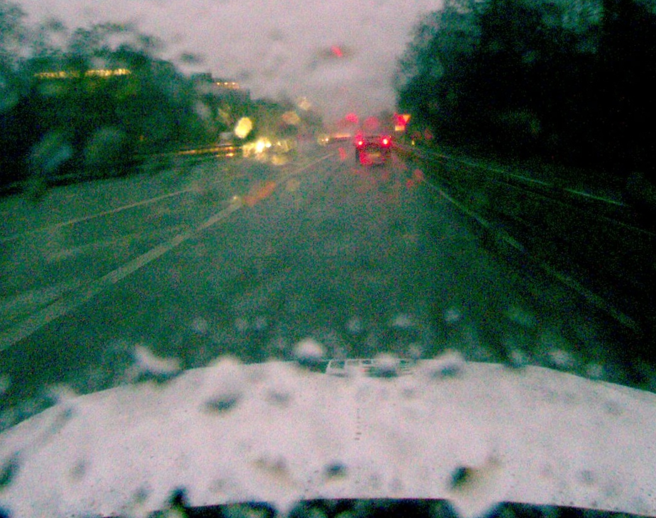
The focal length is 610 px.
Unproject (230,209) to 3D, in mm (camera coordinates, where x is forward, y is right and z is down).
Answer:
(13344, -2062, -1083)

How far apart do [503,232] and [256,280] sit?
4.14m

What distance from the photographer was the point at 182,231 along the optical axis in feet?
32.7

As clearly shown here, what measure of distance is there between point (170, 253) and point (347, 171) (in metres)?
19.0

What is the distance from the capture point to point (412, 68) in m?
45.7

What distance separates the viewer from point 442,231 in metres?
9.55

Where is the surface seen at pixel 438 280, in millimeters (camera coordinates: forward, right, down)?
(6492, 1177, 195)

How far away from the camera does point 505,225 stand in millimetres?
9819

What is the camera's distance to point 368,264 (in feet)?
23.7

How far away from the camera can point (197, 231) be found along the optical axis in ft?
34.3

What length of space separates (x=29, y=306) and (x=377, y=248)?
423 centimetres

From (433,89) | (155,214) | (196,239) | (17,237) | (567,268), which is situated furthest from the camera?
(433,89)

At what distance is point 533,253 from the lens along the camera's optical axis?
7821 millimetres

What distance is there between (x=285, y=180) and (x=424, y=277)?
1442 centimetres

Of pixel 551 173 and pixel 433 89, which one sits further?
pixel 433 89

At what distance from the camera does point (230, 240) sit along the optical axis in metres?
9.34

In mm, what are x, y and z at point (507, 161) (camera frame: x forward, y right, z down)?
(28183, 8550, -4521)

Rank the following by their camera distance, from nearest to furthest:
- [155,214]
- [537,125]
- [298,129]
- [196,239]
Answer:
[196,239]
[155,214]
[537,125]
[298,129]

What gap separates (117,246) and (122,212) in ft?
16.3

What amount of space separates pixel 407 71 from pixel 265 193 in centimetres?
3305

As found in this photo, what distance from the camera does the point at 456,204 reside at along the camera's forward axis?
42.5 ft

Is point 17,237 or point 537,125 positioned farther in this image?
point 537,125

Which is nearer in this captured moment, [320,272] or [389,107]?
[320,272]
